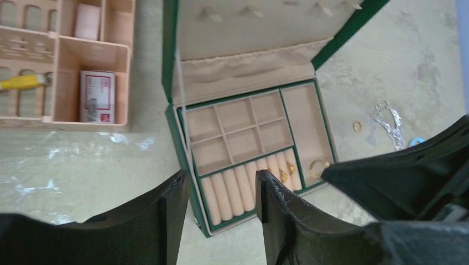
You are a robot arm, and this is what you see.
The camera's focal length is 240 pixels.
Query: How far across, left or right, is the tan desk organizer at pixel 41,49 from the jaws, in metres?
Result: 0.199m to the left
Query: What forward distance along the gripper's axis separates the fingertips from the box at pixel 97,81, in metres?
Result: approx. 0.164m
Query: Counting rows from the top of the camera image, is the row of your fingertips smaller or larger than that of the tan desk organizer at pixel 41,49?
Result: larger
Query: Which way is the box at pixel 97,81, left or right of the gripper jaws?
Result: left
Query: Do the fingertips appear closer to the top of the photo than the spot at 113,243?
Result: yes
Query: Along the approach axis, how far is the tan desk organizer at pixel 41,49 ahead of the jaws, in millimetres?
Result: approx. 152mm
